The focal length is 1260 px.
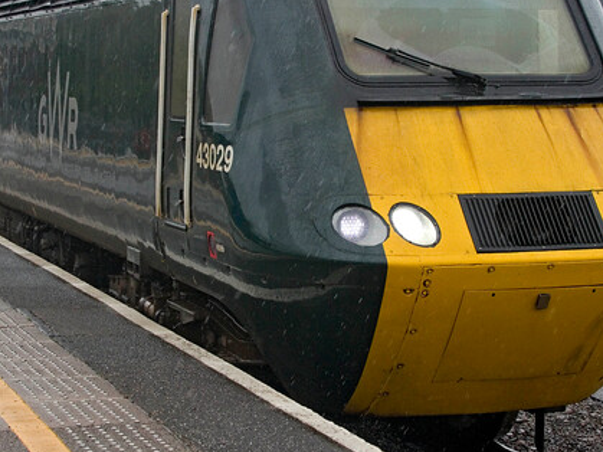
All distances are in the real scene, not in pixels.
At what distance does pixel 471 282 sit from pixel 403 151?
2.40 feet

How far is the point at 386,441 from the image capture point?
24.6ft

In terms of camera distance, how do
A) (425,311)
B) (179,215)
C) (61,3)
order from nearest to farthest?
(425,311)
(179,215)
(61,3)

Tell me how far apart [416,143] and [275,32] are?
990 mm

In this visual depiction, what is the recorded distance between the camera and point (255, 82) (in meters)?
6.37

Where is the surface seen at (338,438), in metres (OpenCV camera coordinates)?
(0.16, 0.92, 5.49)

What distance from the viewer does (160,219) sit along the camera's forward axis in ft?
24.8

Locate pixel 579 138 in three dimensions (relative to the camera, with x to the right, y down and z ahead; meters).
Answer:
(1.38, -0.43, 6.22)

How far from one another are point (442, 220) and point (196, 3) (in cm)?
219

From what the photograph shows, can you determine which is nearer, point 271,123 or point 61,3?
point 271,123

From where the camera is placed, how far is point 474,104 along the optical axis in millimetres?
6226

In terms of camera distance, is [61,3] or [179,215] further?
[61,3]

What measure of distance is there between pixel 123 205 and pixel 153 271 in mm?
489

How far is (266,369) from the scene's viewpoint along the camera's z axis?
7.73 m

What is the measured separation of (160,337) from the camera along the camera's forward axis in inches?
293

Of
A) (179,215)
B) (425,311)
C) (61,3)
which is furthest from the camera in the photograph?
(61,3)

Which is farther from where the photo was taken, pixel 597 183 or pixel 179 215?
pixel 179 215

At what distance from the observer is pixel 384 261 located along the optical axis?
18.3ft

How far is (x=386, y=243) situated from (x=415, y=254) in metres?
0.14

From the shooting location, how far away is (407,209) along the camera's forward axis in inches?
227

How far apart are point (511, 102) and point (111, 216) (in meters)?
3.48

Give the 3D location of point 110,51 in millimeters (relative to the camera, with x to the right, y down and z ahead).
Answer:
(-1345, -1229, 8794)

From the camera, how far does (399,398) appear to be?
6126 mm
